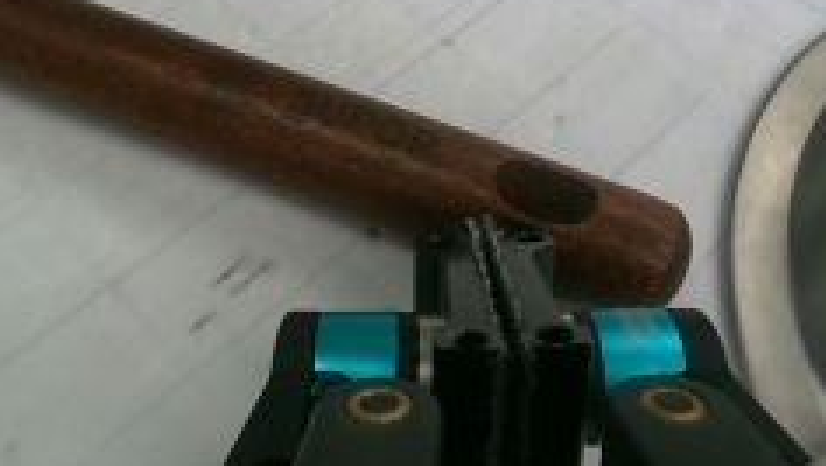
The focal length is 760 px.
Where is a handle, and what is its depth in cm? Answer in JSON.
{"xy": [271, 120], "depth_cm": 11.3}
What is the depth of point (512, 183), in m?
0.096
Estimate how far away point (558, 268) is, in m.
0.097
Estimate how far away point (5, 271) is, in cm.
11.5
